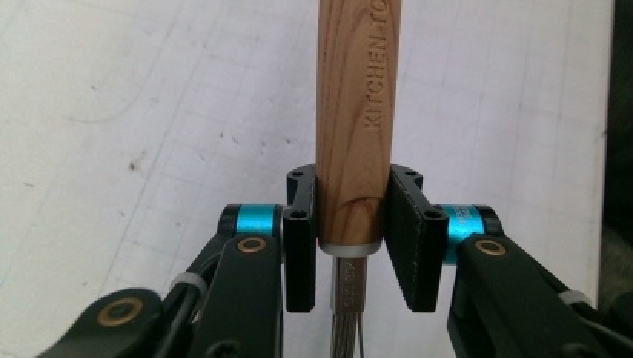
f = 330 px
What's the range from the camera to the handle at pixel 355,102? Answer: 82 millimeters
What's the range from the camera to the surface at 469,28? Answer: 212 millimeters
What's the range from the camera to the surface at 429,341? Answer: 158 millimeters
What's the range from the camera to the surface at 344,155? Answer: 82 millimeters
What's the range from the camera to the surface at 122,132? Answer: 190 millimeters
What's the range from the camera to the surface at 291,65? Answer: 203 millimeters
